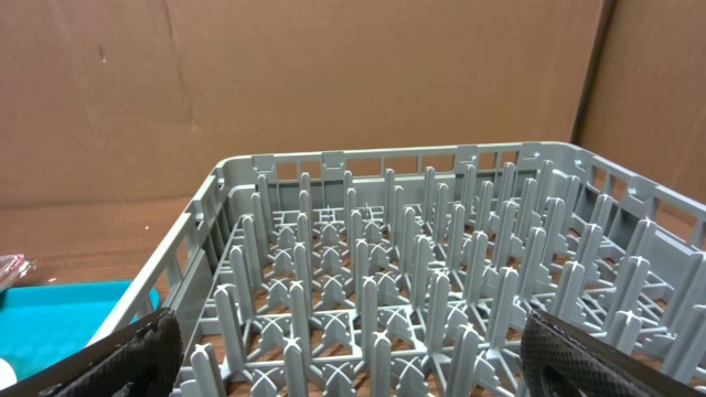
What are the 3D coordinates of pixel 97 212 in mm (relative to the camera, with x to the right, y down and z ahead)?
(-401, 24, 565)

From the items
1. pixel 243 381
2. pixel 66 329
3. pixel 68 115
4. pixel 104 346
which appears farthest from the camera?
pixel 68 115

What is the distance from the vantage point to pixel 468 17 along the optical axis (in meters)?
0.529

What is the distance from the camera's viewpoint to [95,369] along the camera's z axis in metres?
0.065

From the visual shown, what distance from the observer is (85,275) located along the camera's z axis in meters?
0.417

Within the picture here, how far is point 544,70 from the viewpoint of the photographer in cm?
57.4

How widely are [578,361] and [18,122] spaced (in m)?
0.722

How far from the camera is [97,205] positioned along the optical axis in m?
0.585

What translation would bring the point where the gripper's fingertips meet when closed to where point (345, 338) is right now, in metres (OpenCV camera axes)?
(-0.003, 0.083, 0.203)

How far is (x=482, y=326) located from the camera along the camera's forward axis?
0.997 ft

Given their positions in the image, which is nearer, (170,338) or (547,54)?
(170,338)

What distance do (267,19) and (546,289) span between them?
1.596 feet

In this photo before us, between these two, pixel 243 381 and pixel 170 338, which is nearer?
pixel 170 338

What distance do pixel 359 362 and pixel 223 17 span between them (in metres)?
0.475

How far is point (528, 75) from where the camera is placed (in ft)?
1.891

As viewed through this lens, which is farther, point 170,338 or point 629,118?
point 629,118

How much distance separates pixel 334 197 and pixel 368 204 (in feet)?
0.159

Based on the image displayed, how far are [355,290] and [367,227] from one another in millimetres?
110

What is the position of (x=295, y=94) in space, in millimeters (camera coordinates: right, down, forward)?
(-85, -159, 553)

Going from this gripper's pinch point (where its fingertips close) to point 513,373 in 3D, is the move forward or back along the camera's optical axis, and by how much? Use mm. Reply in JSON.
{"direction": "forward", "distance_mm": 171}

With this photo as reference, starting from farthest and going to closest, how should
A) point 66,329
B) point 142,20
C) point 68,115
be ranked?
point 68,115, point 142,20, point 66,329

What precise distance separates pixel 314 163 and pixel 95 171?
14.66 inches

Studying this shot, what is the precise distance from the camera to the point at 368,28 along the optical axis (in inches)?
20.56

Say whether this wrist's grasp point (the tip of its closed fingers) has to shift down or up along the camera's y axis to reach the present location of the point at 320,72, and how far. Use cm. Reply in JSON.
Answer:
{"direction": "up", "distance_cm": 22.5}

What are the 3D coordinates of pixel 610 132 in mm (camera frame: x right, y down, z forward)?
(427, -105, 581)

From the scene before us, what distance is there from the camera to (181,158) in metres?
0.578

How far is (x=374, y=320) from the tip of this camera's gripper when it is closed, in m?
0.175
